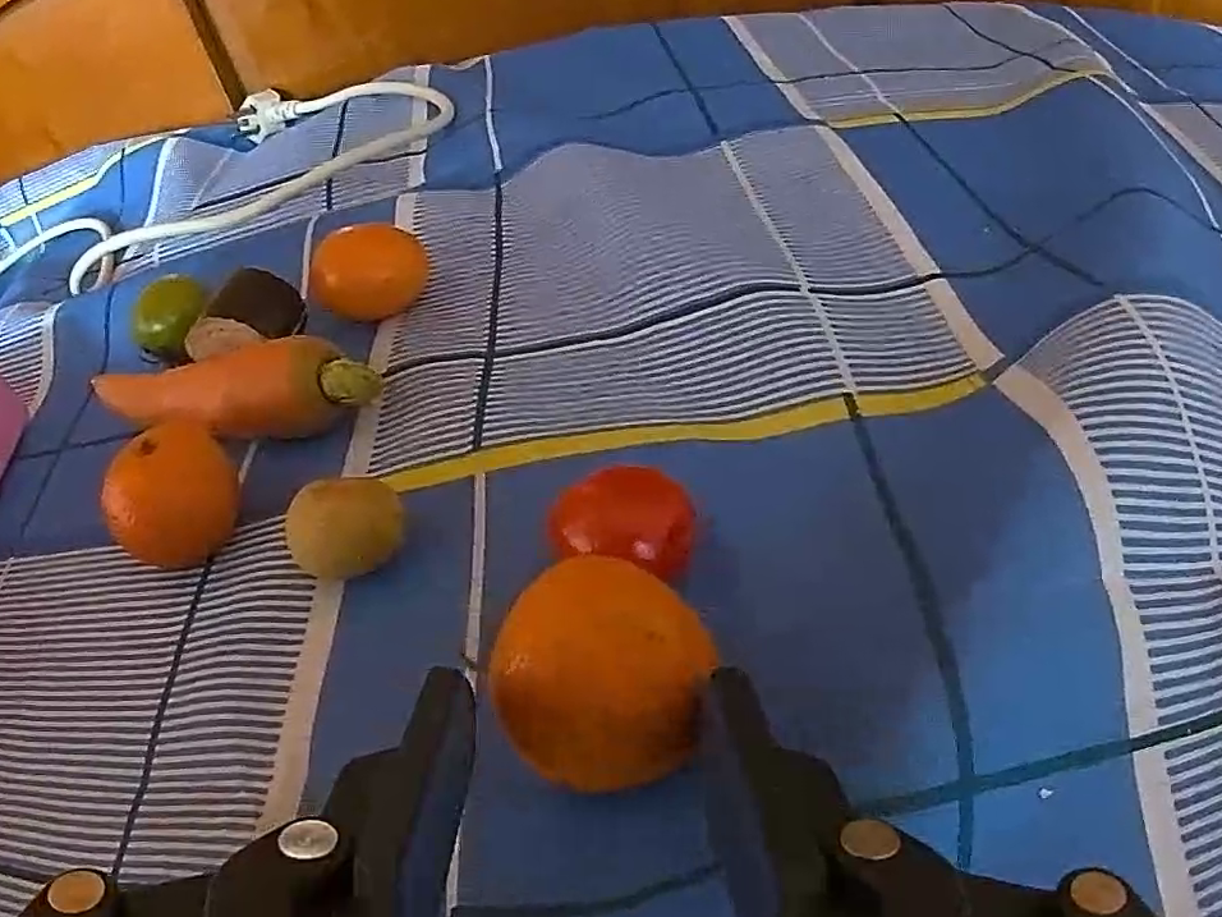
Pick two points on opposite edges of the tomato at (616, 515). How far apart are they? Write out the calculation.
True span ~ 3.0 cm
Endpoints: (555, 502), (697, 533)
Span in the image = sqrt((697 - 555)**2 + (533 - 502)**2) = 145 px
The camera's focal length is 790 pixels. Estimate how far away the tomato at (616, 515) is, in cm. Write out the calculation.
Depth = focal length * true span / span in the image = 790 * 3.0 / 145 = 16.3 cm
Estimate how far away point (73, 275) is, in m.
0.295
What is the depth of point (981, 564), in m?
0.128
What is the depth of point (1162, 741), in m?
0.107
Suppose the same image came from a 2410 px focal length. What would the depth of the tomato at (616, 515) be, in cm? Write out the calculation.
Depth = focal length * true span / span in the image = 2410 * 3.0 / 145 = 49.9 cm
